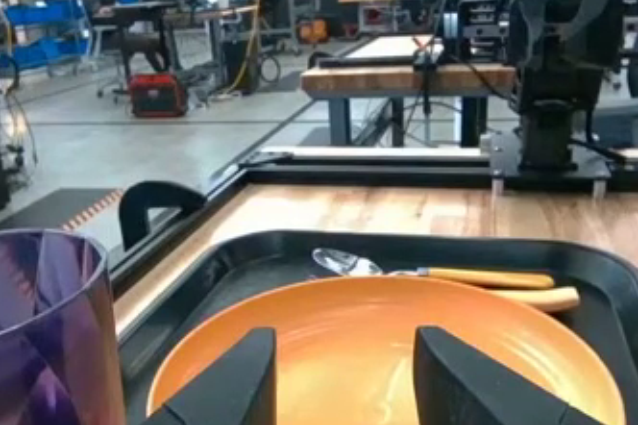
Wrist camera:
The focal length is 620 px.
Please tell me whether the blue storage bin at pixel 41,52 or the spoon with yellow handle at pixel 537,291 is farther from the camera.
The blue storage bin
